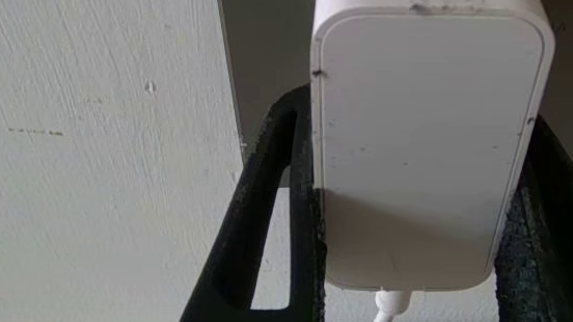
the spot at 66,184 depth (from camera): 0.19 m
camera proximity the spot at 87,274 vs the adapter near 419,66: the adapter near 419,66
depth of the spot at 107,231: 0.20 m
